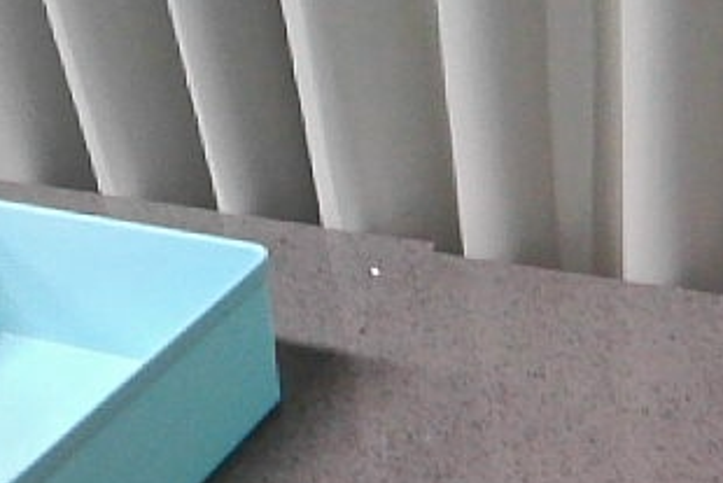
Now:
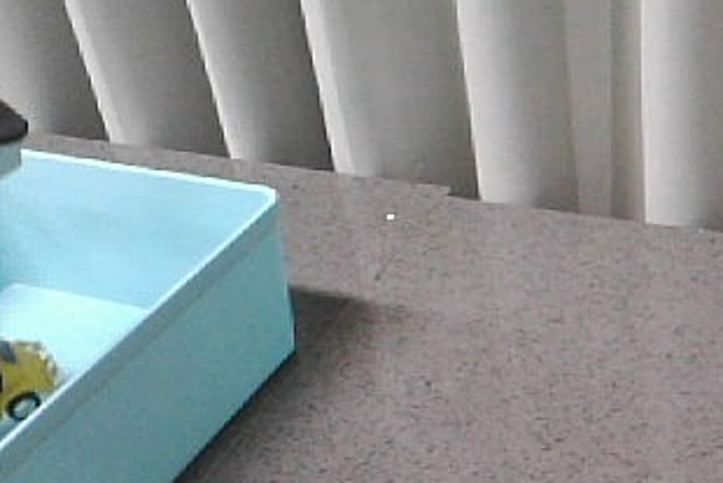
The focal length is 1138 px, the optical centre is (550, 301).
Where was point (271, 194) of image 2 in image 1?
[261, 251]
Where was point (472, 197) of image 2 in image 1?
[456, 253]
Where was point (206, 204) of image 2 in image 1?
[197, 259]
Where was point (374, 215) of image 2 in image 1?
[359, 270]
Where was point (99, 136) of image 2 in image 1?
[90, 188]
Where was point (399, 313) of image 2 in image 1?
[383, 367]
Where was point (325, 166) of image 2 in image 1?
[312, 221]
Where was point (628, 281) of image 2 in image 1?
[607, 337]
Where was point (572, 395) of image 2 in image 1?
[550, 449]
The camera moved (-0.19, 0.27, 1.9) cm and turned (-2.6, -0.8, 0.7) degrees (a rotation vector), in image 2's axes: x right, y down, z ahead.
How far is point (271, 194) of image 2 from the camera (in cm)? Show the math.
In image 1: (261, 251)
Lens distortion: small
With the camera's turn undone = (261, 251) rotated by (2.6, 0.8, -0.7) degrees = (276, 203)
Disparity in y = 203 - 194 = 9 px, too small to triangulate
Estimated depth: about 61.2 cm
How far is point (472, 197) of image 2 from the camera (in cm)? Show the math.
In image 1: (456, 253)
Lens distortion: small
With the camera's turn undone = (456, 253) rotated by (2.6, 0.8, -0.7) degrees = (471, 202)
Disparity in y = 202 - 197 = 5 px, too small to triangulate
Estimated depth: about 83.1 cm
